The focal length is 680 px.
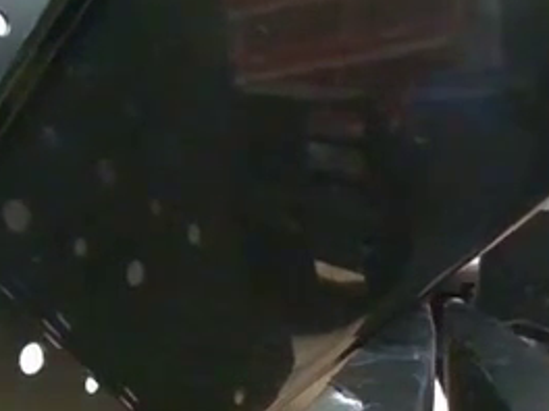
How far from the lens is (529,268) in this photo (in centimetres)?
16.5

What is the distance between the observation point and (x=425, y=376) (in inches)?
2.87

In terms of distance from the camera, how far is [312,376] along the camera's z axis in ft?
0.35

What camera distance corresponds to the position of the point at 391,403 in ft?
0.22

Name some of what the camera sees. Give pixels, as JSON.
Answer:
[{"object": "black bin", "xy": [321, 106]}]

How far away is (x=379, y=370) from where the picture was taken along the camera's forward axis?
0.08 meters

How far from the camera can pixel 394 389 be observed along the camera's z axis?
7.1 centimetres
